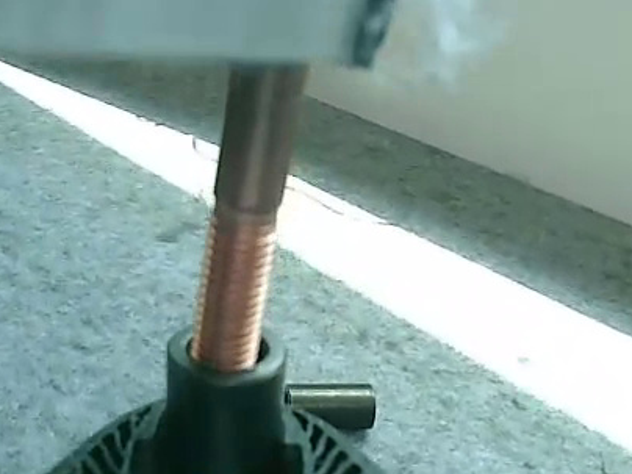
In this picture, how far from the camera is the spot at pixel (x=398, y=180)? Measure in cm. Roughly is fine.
47
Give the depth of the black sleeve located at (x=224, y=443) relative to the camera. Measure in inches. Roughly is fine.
4
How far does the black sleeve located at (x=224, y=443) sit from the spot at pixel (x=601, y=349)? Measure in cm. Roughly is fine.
29
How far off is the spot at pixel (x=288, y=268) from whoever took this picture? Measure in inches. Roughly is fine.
14
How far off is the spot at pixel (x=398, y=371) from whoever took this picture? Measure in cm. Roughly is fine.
31
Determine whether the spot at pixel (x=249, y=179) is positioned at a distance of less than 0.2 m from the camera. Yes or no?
yes
